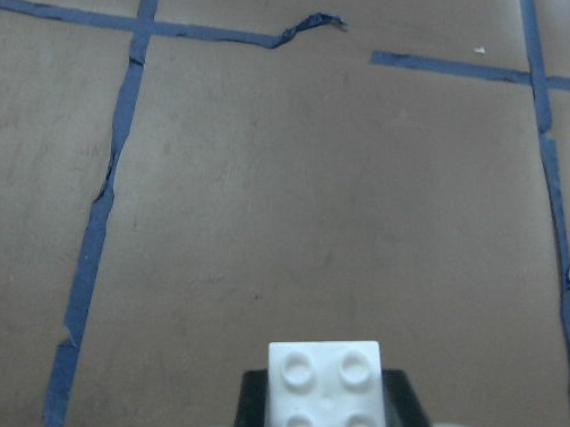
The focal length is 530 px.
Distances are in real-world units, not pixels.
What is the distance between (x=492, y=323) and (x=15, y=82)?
27.8cm

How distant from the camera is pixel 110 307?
244 millimetres

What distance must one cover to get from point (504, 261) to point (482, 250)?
1.3 cm

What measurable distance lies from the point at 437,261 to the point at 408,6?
0.169m

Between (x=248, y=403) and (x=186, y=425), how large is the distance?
0.352 feet

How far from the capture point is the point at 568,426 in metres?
0.246

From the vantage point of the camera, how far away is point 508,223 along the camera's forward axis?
0.283m

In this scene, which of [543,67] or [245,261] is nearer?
[245,261]

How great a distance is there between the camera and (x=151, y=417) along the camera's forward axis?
228 mm

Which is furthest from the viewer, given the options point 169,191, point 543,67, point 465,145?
point 543,67

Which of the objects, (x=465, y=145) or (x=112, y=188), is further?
(x=465, y=145)

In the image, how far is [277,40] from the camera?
31.3 cm

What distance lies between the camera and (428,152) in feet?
0.967

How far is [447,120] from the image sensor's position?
30.4cm

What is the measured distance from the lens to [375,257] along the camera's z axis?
0.267m

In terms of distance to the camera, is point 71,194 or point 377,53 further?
point 377,53

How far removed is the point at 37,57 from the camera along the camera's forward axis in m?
0.291

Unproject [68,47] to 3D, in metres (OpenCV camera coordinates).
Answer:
(-0.121, -0.093, 0.295)

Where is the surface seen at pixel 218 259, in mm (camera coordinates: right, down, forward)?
(-33, 23, 258)

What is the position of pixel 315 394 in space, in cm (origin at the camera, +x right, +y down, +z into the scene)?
(0.9, 5.1, 14.7)

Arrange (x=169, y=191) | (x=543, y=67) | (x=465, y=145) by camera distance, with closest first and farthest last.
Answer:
(x=169, y=191) → (x=465, y=145) → (x=543, y=67)

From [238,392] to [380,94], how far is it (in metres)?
0.182

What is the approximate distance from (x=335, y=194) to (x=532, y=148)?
0.397ft
